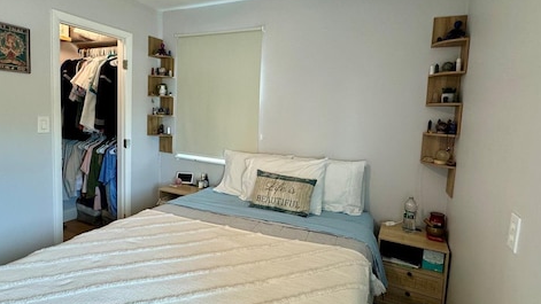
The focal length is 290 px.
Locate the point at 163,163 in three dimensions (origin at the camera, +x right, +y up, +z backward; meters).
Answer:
(-1.23, -0.12, -3.26)

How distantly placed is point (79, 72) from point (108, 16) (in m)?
0.89

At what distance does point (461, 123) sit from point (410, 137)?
37 cm

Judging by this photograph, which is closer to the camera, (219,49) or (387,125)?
(387,125)

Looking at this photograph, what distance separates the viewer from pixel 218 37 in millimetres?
2820

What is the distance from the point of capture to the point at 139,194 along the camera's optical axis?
3071mm

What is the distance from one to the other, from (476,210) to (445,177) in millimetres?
743

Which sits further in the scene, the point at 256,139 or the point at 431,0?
the point at 256,139

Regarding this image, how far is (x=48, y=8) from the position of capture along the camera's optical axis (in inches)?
80.8

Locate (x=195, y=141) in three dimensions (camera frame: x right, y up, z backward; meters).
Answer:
(-0.81, 0.12, -3.05)

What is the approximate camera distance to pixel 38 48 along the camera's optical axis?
2034mm

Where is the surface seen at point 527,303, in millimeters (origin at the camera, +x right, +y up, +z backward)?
(800, -470, -989)

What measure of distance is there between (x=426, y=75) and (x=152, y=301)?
227 cm

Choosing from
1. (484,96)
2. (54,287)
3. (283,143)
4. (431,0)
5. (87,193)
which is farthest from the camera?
(87,193)

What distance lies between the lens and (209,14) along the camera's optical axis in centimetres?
282

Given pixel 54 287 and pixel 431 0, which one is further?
pixel 431 0

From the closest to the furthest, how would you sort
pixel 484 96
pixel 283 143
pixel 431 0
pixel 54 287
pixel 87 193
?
pixel 54 287 < pixel 484 96 < pixel 431 0 < pixel 283 143 < pixel 87 193

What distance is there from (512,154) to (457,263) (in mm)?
981

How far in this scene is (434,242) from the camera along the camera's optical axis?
2.08 m

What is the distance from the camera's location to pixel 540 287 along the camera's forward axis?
3.00 feet

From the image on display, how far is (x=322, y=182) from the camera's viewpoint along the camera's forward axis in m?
2.36

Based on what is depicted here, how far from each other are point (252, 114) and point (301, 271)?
168 cm

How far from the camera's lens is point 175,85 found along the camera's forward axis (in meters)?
3.07
